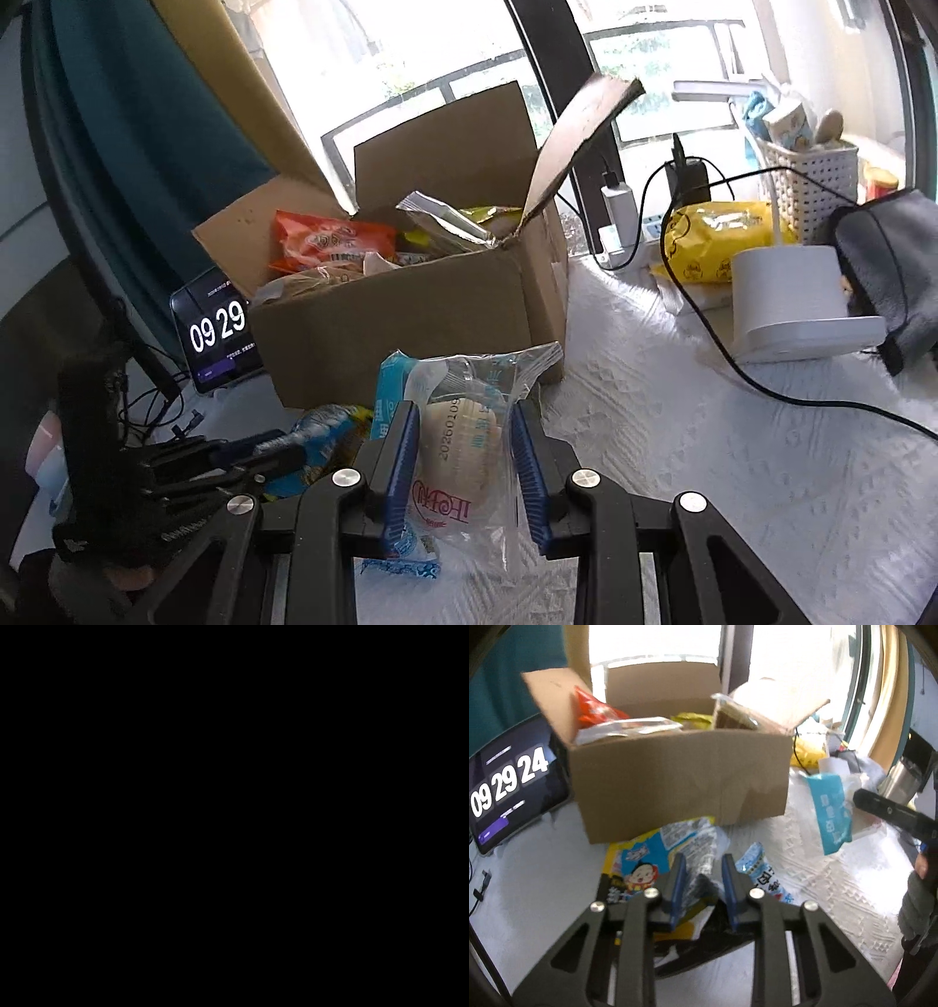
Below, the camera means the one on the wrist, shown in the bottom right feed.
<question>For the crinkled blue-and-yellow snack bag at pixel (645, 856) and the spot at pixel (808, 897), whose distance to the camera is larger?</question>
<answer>The spot at pixel (808, 897)</answer>
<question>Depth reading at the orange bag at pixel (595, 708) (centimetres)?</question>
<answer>Approximately 17.1 cm</answer>
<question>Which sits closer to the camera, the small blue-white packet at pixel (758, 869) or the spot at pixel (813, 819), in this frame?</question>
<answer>The small blue-white packet at pixel (758, 869)</answer>
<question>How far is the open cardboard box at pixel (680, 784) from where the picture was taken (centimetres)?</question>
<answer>Approximately 17.9 cm</answer>
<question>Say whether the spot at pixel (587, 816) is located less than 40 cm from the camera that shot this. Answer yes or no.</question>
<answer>Yes</answer>
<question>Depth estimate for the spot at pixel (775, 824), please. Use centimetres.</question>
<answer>Approximately 26.2 cm</answer>
